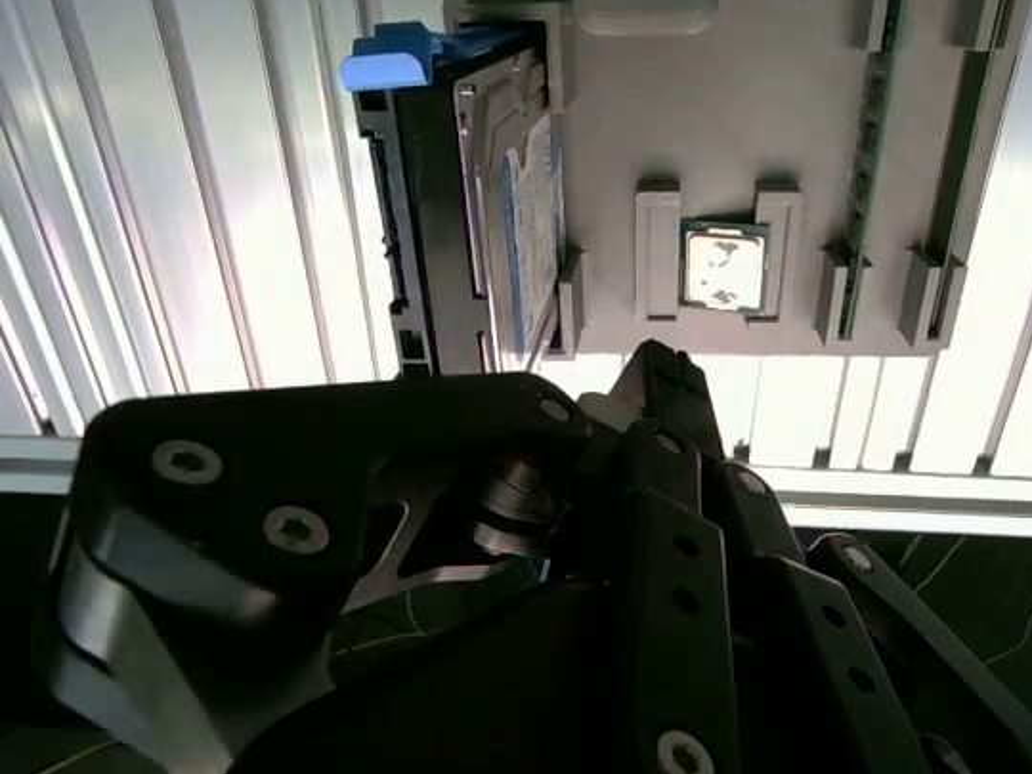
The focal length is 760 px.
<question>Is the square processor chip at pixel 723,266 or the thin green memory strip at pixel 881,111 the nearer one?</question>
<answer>The thin green memory strip.</answer>
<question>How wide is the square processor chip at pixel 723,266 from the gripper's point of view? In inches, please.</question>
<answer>1.4 inches.</answer>
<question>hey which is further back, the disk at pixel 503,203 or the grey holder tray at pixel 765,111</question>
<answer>The grey holder tray.</answer>
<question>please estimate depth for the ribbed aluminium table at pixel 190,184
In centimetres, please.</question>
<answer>32.1 centimetres.</answer>
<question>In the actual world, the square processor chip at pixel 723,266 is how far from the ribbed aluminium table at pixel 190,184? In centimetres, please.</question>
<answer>23.0 centimetres.</answer>
